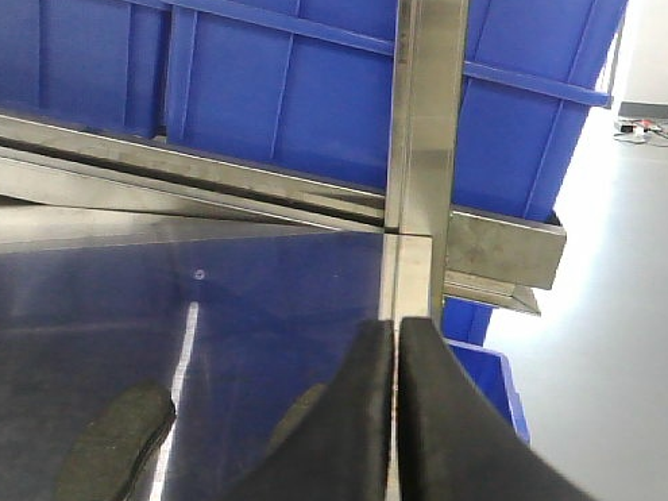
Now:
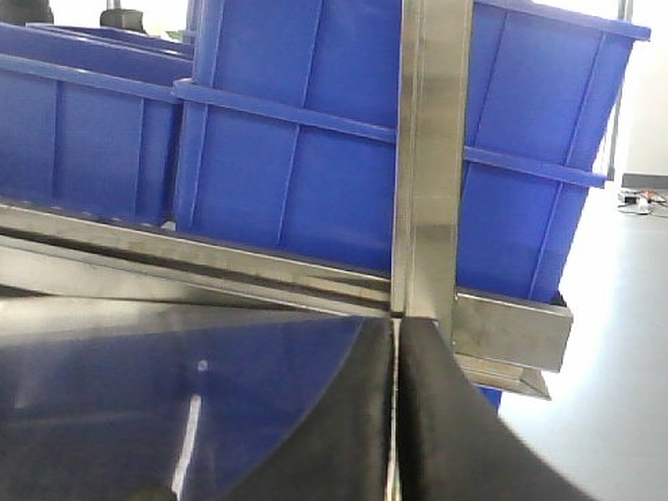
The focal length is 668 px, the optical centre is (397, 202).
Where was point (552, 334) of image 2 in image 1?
[545, 252]
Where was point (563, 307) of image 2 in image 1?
[557, 226]
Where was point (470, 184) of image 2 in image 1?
[469, 99]
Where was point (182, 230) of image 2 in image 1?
[174, 142]
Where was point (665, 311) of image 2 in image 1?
[656, 238]
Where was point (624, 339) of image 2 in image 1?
[613, 265]
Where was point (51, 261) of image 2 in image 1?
[41, 170]
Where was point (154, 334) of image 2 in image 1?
[147, 244]
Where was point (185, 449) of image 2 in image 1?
[180, 351]
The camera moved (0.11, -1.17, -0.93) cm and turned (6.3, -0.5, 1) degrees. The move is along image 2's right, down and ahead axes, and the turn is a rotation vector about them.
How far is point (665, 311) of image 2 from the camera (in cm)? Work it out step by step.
Match in image 1: (656, 238)
Lens distortion: small
With the camera's turn undone = (656, 238) rotated by (-6.3, 0.5, -1) degrees = (667, 308)
Disparity in y = 308 - 311 = -3 px, too small to triangulate
Depth ≈ 276.5 cm
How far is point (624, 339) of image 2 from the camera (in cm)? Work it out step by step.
Match in image 1: (613, 265)
Lens distortion: small
With the camera's turn undone = (613, 265) rotated by (-6.3, 0.5, -1) degrees = (625, 337)
Disparity in y = 337 - 339 = -2 px, too small to triangulate
Depth ≈ 250.1 cm
